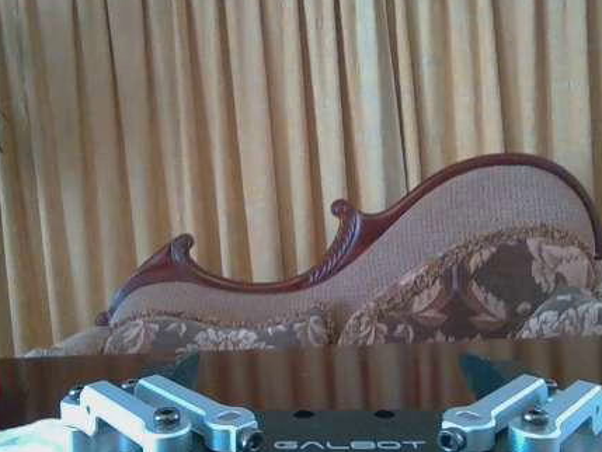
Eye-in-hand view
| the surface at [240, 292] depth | 186 cm |
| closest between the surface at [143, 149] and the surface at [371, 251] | The surface at [371, 251] |
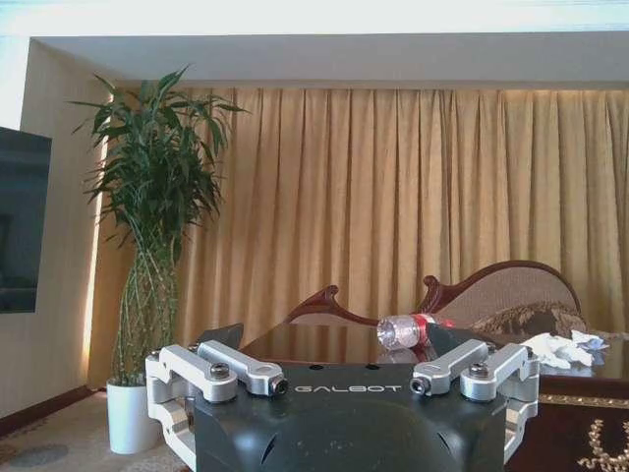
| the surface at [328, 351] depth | 70 cm |
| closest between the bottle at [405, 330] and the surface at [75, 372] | The bottle at [405, 330] |
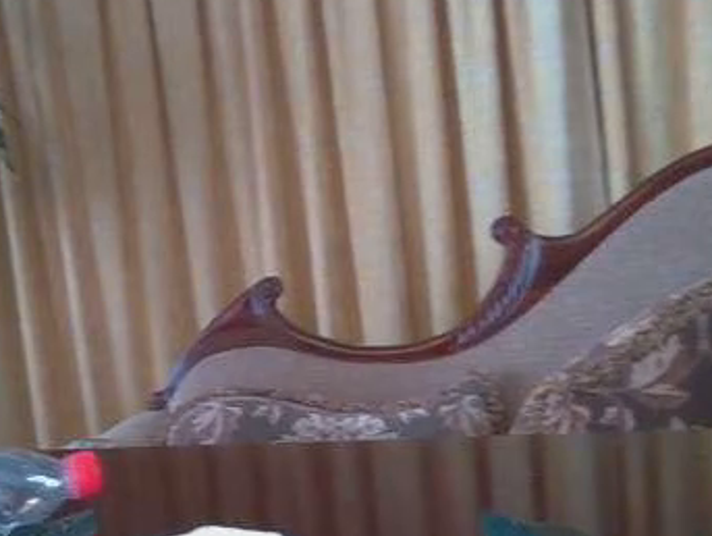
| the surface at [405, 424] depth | 163 cm |
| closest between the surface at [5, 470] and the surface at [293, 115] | The surface at [5, 470] |
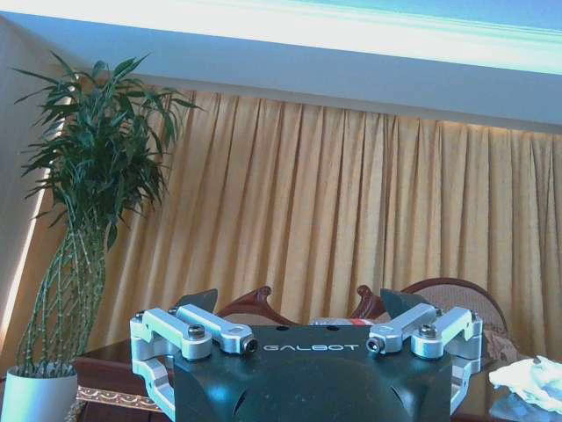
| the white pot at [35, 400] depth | 158 cm |
